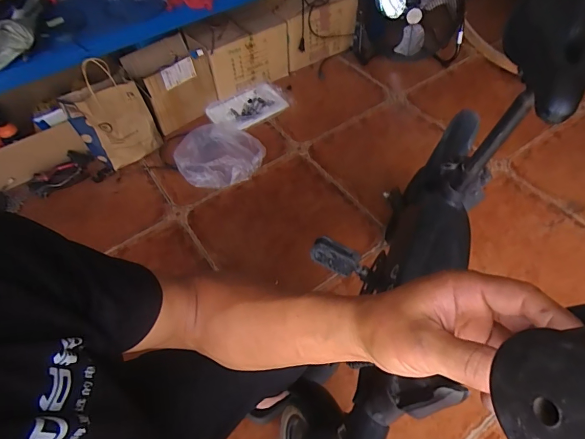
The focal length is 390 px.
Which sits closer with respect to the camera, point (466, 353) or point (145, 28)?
point (466, 353)

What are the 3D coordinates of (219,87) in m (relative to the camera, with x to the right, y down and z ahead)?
(-0.285, -0.511, 1.499)

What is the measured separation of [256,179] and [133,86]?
1.592 feet

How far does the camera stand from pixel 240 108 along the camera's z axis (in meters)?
1.553

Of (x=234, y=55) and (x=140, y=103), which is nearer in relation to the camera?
(x=140, y=103)

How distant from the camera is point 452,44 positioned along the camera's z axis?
1.623 meters

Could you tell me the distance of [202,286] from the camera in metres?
0.370

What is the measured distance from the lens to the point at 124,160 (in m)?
1.340

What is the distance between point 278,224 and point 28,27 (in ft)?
2.885

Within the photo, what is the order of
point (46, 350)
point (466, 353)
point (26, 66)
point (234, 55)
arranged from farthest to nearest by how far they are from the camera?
point (234, 55), point (26, 66), point (46, 350), point (466, 353)

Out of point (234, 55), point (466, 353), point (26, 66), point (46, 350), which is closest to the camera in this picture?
point (466, 353)

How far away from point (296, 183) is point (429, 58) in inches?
35.00

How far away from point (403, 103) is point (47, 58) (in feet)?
3.920

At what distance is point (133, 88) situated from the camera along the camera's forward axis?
4.043 ft

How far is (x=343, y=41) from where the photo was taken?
165.7 cm

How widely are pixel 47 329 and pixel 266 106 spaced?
136.8 cm

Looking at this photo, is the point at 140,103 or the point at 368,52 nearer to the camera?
the point at 140,103

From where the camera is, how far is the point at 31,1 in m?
1.119

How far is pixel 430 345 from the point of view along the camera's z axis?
218mm

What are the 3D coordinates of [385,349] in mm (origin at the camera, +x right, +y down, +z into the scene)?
(57, 79, 237)

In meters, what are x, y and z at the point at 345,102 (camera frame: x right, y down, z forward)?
(0.209, -0.457, 1.512)

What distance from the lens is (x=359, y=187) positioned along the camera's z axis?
4.473 feet

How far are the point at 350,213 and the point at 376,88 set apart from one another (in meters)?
0.610
